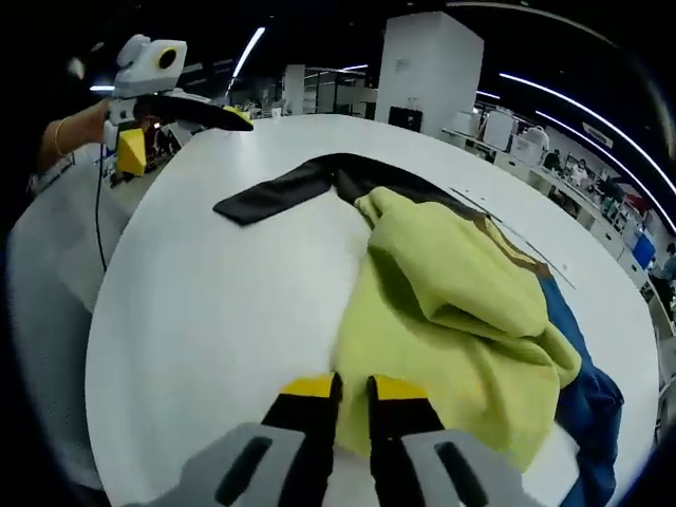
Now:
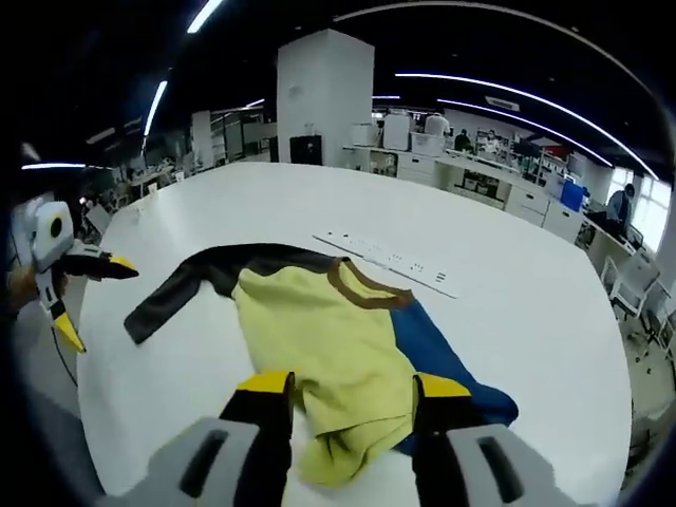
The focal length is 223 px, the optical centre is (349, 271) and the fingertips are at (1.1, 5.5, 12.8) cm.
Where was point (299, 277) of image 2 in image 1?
[449, 214]
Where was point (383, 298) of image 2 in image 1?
[527, 262]
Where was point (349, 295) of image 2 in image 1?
[499, 248]
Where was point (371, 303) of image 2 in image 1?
[518, 263]
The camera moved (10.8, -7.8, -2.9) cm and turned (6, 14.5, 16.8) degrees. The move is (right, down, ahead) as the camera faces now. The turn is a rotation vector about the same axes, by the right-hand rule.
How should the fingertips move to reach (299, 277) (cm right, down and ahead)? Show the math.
In image 1: (449, 214)
Lens distortion: too large to triangulate
Estimated depth ≈ 30.9 cm
Right of the camera ≈ -7.1 cm
Down from the camera ≈ 0.9 cm
Offset = (right, down, depth) - fingertips = (-7.1, 0.9, 30.9) - (1.1, 5.5, 12.8) = (-8.2, -4.6, 18.1) cm
Would closing now pinch that exact spot? no
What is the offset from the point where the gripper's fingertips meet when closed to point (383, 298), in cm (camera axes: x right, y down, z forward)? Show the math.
In image 1: (527, 262)
Lens distortion: too large to triangulate
Estimated depth ≈ 29.2 cm
Right of the camera = (x - centre x) · depth / focal length = (383 - 349) · 29.2 / 223 = 4.5 cm
Down from the camera = (y - centre y) · depth / focal length = (298 - 271) · 29.2 / 223 = 3.5 cm
Offset = (right, down, depth) - fingertips = (4.5, 3.5, 29.2) - (1.1, 5.5, 12.8) = (3.4, -2.0, 16.4) cm
Would closing now pinch that exact spot? no
